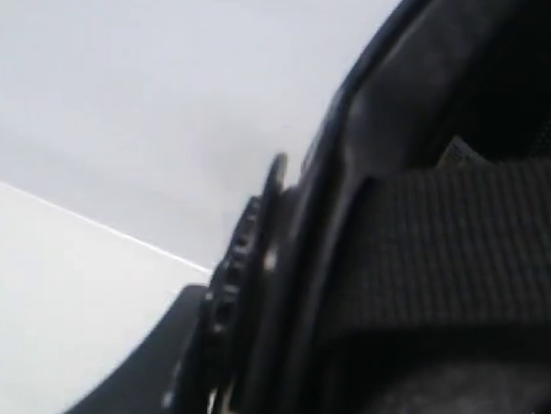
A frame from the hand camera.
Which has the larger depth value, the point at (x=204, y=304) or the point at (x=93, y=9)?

The more distant is the point at (x=93, y=9).

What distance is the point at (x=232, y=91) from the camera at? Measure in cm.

I'd say 59.5 cm.

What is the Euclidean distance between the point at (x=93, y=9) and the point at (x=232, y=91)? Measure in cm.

Close to 16.1 cm.

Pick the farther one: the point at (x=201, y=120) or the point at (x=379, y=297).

The point at (x=201, y=120), by depth.

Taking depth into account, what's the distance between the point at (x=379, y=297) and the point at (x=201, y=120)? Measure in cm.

Approximately 58.5 cm.

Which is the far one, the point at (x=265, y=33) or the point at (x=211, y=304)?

The point at (x=265, y=33) lies farther out.

